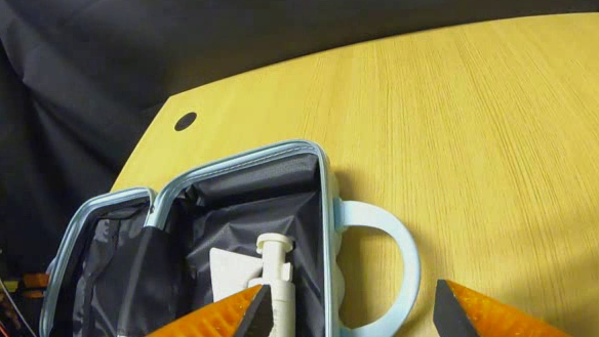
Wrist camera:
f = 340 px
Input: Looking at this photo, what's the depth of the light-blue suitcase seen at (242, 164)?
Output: Approximately 38.2 centimetres.
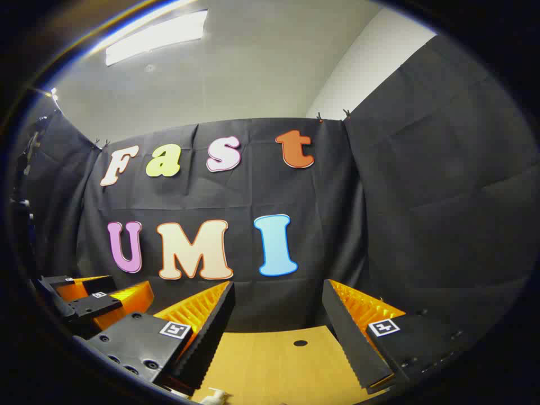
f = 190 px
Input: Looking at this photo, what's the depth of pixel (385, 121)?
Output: Approximately 62.6 centimetres.
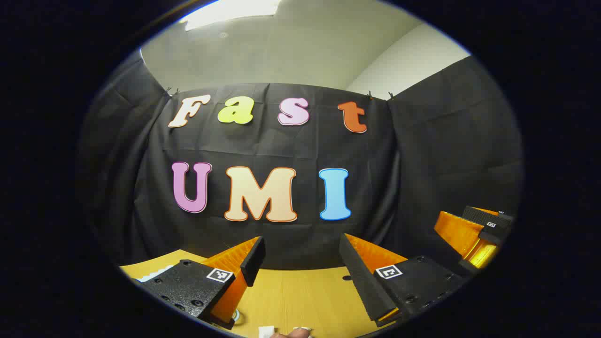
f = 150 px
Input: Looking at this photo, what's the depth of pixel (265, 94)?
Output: Approximately 85.5 centimetres.
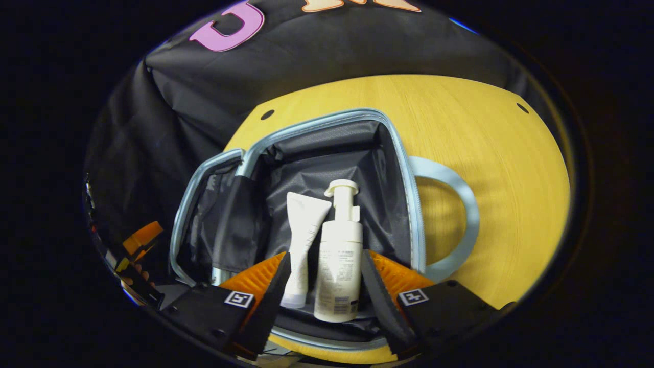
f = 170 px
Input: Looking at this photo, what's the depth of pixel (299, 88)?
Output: Approximately 48.7 centimetres.
